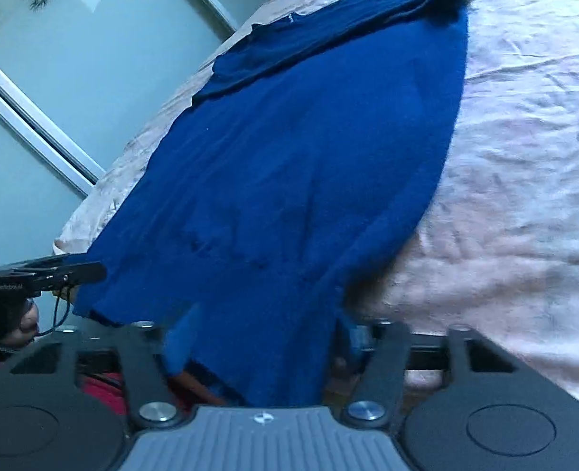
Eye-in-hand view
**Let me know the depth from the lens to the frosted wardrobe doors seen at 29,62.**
The camera is separated from the frosted wardrobe doors seen at 29,62 by 71.6 centimeters.

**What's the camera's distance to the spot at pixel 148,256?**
The picture puts the spot at pixel 148,256 at a depth of 29.4 centimeters.

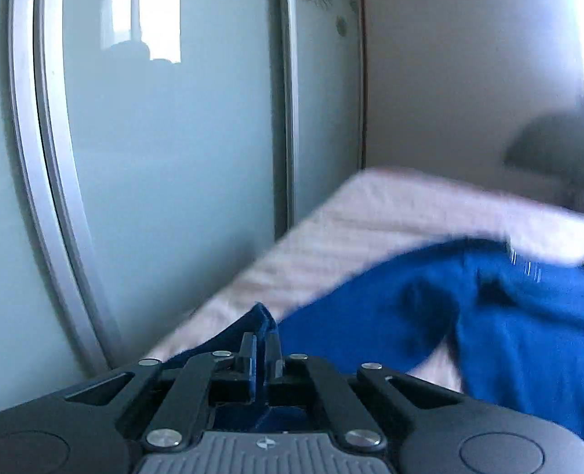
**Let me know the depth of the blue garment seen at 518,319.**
The camera is separated from the blue garment seen at 518,319 by 31.5 centimeters.

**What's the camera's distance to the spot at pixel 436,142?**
The picture puts the spot at pixel 436,142 at a depth of 152.7 centimeters.

